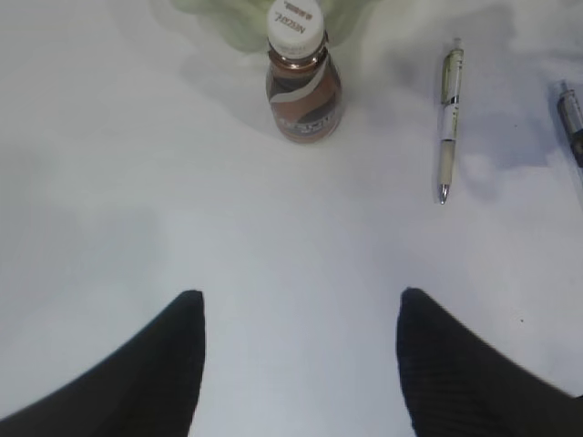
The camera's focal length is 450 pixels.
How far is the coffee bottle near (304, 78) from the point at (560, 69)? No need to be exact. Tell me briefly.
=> They're about 26 cm apart.
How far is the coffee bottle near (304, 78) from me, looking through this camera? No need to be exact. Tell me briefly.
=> It's roughly 28 cm from the lens.
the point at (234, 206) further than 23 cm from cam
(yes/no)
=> Yes.
